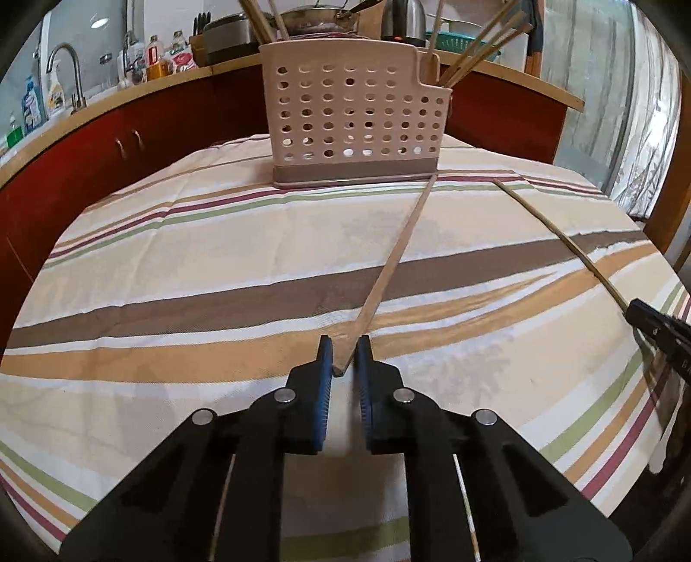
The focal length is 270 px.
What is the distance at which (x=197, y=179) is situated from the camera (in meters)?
0.282

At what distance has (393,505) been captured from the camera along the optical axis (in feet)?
0.255

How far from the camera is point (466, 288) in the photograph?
6.31 inches

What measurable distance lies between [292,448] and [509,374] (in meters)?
0.117

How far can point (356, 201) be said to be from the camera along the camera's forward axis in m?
0.230

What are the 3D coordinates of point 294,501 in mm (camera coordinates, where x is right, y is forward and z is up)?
(-21, 79, -90)

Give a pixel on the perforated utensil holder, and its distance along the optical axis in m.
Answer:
[352, 117], 0.208 m

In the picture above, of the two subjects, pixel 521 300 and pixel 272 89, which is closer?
pixel 521 300

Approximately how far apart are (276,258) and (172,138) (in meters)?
0.735

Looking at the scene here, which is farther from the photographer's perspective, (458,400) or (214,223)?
(214,223)

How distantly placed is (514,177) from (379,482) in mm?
371

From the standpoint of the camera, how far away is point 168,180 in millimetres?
291

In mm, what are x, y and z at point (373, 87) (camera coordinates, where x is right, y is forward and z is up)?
(25, 188, 168)

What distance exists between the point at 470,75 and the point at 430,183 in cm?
50.2

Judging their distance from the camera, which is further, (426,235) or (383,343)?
(426,235)

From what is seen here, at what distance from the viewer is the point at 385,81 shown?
184 mm

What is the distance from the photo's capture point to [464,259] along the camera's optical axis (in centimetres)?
17.9

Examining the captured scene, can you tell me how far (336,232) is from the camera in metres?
0.198
